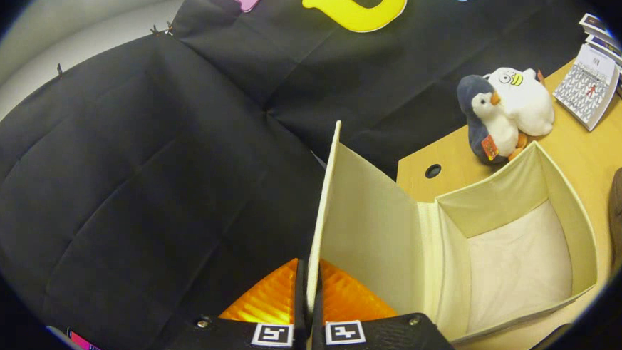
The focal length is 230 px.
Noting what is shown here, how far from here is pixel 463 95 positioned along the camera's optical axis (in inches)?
15.16

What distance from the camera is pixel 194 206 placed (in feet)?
2.108

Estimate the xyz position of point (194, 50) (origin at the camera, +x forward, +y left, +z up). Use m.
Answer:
(0.852, 0.547, 0.671)

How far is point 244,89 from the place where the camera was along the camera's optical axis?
92.3 cm

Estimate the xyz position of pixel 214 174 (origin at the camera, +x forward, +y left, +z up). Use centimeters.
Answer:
(71.6, 31.5, 0.1)

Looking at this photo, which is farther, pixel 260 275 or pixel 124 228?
pixel 260 275

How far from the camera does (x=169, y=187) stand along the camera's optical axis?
24.30 inches

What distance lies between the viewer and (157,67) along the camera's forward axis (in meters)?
0.712

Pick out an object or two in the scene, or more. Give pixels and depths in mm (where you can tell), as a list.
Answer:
- cream storage box lid [369,224]
- cream fabric storage box [583,238]
- white bird [526,99]
- grey-and-white penguin [486,120]: 368 mm
- desk calendar [590,85]
- wooden table [579,152]

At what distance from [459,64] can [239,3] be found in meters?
0.880

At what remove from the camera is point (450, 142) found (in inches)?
25.17

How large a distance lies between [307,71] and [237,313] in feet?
2.884

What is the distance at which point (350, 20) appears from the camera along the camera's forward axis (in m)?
0.617

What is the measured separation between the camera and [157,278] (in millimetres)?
488

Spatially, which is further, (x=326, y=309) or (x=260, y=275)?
(x=260, y=275)

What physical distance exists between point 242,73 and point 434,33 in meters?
0.774

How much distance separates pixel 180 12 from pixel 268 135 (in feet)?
2.895

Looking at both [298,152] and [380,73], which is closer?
[380,73]
